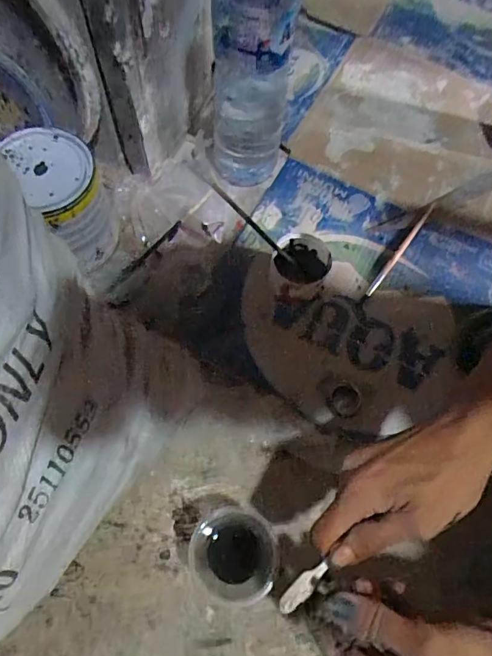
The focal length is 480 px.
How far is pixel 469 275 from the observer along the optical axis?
59.5 cm

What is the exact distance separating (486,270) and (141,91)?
0.46 meters

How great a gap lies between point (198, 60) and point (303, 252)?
0.974 feet

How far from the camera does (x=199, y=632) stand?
0.44m

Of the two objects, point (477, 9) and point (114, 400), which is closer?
point (114, 400)

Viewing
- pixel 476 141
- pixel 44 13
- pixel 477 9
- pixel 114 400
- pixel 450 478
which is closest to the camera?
pixel 450 478

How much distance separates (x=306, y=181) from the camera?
0.64 metres

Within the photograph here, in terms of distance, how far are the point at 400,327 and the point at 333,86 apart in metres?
0.42

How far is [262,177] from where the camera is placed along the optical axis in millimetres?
683

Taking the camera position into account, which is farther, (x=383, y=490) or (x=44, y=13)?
(x=44, y=13)

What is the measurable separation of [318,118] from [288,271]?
0.31 m

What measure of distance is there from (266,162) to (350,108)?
0.561 feet

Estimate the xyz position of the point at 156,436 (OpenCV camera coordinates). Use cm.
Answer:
(-7.7, 9.4, 42.0)

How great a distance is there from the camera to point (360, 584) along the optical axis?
30.5 cm

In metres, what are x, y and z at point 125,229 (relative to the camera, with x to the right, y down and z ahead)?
(-0.151, -0.124, 0.606)

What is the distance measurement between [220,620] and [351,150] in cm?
59.8

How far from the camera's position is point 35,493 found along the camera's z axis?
285mm

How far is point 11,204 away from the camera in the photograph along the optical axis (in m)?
0.28

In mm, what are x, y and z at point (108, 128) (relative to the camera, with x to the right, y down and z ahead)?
(-158, -230, 558)

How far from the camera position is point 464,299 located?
0.58 m

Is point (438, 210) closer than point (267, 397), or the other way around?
point (267, 397)

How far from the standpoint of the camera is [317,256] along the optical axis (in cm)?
55.4

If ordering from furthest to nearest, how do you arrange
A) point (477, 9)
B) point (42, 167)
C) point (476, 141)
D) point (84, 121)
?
point (477, 9), point (476, 141), point (84, 121), point (42, 167)
